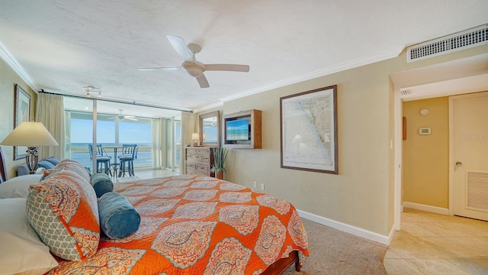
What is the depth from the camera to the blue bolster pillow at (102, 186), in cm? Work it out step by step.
Opposite edges: (97, 172), (106, 193)
Real size across the line of sight ≈ 22.5 cm
Apparent size = √((106 - 97)² + (193 - 172)²) = 23 px
Focal length ≈ 180 px
Depth = focal length × real size / apparent size = 180 × 22.5 / 23 = 176.1 cm
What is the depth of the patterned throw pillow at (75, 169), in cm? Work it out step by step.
Opposite edges: (55, 166), (90, 179)
Real size across the line of sight ≈ 34.8 cm
Apparent size = √((90 - 55)² + (179 - 166)²) = 37 px
Depth = focal length × real size / apparent size = 180 × 34.8 / 37 = 169.3 cm
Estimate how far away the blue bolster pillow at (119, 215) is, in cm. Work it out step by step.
Opposite edges: (118, 192), (118, 239)
Real size across the line of sight ≈ 27.1 cm
Apparent size = 239 - 192 = 47 px
Depth = focal length × real size / apparent size = 180 × 27.1 / 47 = 103.8 cm
